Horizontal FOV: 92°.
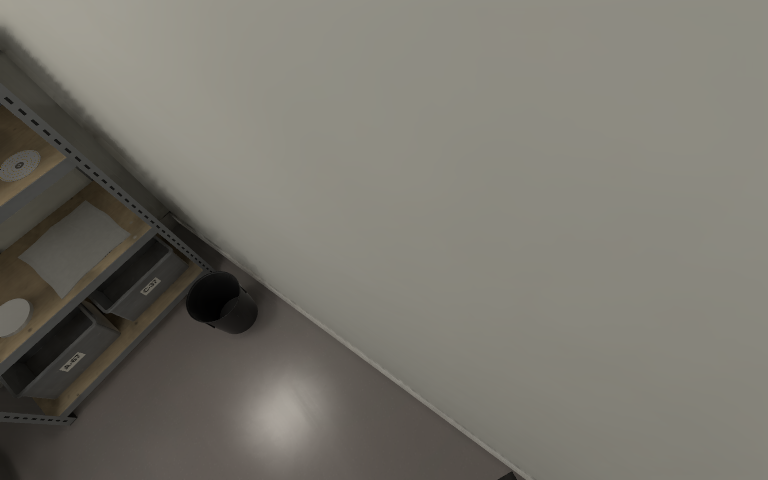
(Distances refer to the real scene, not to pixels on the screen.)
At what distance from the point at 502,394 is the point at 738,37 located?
2.237ft

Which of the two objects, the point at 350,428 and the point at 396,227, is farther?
the point at 350,428

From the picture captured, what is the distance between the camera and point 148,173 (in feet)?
4.518

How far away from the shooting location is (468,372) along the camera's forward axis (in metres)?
0.726

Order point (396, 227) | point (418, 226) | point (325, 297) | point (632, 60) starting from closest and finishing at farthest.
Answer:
point (632, 60), point (418, 226), point (396, 227), point (325, 297)

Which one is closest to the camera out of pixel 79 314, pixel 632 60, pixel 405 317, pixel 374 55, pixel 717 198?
pixel 632 60

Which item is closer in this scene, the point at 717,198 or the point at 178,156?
the point at 717,198

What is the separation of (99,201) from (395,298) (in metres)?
1.604

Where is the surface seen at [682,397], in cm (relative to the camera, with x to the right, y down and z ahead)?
(25.8, 13.6, 32.1)

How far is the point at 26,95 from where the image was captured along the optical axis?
1347mm

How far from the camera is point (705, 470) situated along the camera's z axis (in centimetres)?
40.7

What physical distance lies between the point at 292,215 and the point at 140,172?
4.064ft

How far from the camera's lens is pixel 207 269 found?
6.254ft

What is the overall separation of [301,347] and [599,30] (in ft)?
5.848

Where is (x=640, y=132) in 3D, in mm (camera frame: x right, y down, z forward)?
(117, -49, 169)

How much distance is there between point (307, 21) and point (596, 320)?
0.318 metres

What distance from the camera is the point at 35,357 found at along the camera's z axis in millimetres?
1726

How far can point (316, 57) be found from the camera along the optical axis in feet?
0.880

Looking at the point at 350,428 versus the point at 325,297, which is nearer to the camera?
the point at 325,297

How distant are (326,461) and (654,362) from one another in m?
1.534

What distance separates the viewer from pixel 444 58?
0.664ft

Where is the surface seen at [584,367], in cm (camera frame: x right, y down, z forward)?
(21.2, 13.5, 39.3)

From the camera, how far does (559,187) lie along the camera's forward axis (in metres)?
0.223
